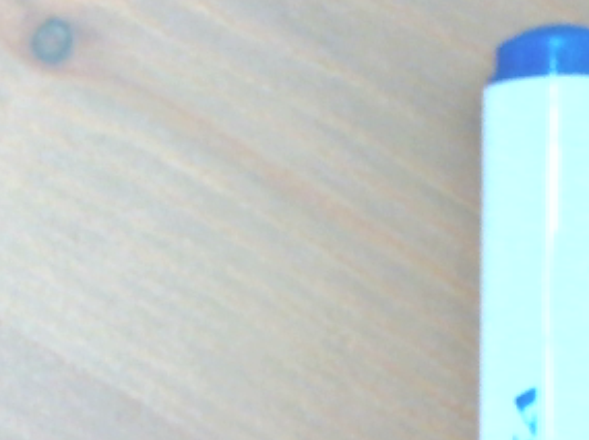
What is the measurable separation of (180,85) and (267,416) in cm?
4.1

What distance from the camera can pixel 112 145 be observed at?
14.9 cm

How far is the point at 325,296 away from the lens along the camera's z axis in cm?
15.0

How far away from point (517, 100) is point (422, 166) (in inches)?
0.71

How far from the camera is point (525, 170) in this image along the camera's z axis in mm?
136

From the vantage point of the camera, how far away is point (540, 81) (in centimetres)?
13.6

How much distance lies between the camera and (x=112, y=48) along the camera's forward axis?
14.9 centimetres

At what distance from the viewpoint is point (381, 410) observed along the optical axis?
150mm

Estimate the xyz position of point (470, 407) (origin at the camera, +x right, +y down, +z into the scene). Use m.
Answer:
(0.021, 0.023, 0.150)

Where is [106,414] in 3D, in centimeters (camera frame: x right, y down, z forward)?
(-2.2, 2.3, 14.8)

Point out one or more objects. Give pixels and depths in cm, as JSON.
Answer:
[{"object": "marker", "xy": [554, 321], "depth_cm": 13.4}]

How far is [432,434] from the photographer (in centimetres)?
15.0

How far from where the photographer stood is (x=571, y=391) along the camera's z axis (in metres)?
0.133

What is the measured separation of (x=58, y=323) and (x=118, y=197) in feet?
0.055
